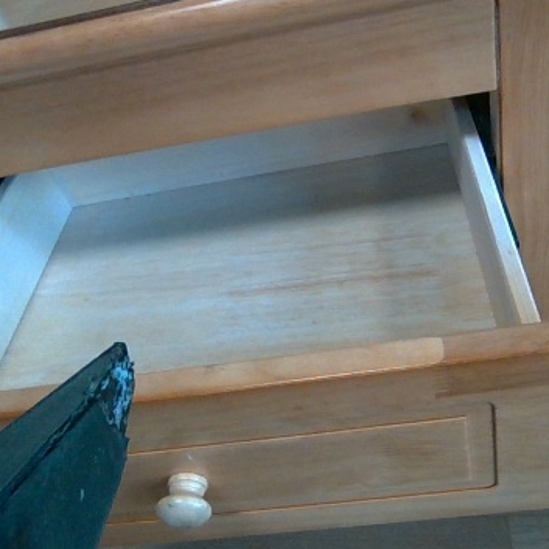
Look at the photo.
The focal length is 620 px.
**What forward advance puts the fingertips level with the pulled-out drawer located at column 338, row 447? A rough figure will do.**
11 cm.

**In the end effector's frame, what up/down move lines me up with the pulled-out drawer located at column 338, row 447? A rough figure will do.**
15 cm down.

